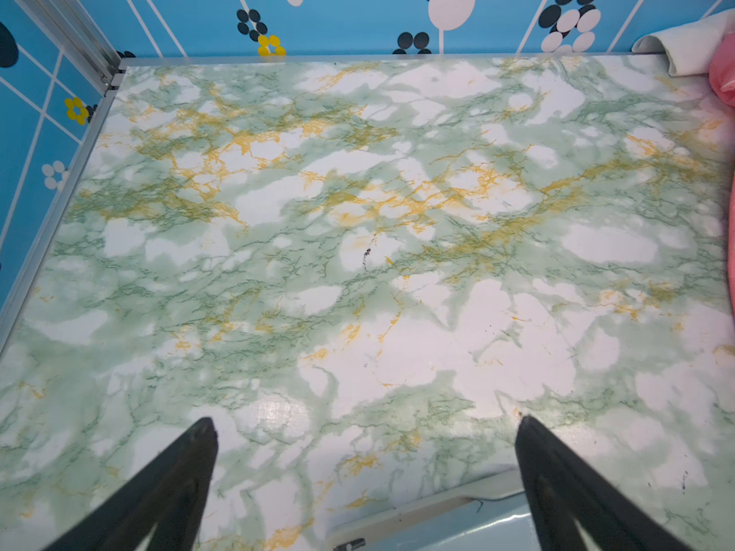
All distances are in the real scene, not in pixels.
Pixel [173, 424] and pixel [238, 417] sit about 52 millimetres from each other.
The estimated distance from pixel [36, 465] to pixel [550, 492] is 356 millimetres.
Seen from the camera, pixel [238, 417] lies at a depth of 252 millimetres.
The camera's distance to pixel [550, 492] comes out to 81 millimetres.
Looking through the camera, pixel [238, 420] is about 251 millimetres away.
Of the pair pixel [627, 79] and pixel [36, 465], the one farther out is pixel [627, 79].
